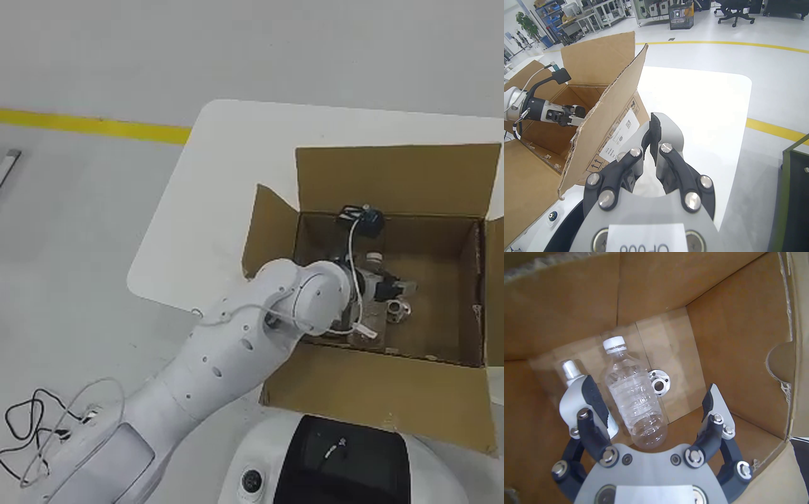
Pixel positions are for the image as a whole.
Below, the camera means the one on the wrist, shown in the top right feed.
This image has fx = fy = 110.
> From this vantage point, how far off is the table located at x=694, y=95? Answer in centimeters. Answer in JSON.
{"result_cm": 43.3}
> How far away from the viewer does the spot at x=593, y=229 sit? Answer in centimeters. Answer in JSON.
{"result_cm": 4.7}
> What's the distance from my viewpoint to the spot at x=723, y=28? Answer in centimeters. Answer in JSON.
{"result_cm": 200.2}
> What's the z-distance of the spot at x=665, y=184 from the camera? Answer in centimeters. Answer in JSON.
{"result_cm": 8.8}
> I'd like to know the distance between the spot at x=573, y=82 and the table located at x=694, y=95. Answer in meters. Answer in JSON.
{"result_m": 0.446}
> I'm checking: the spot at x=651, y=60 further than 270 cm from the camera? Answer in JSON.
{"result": false}
